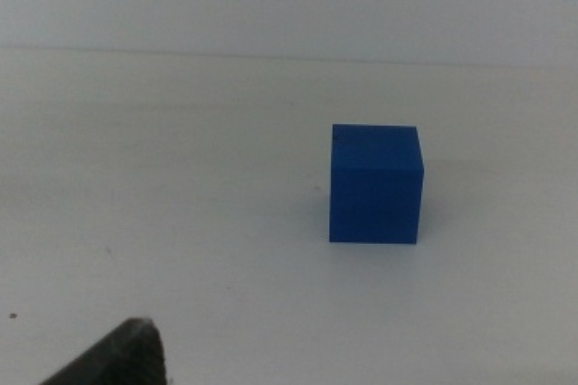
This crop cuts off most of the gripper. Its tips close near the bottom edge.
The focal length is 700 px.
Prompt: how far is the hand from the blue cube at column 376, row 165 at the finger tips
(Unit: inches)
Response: 10.3

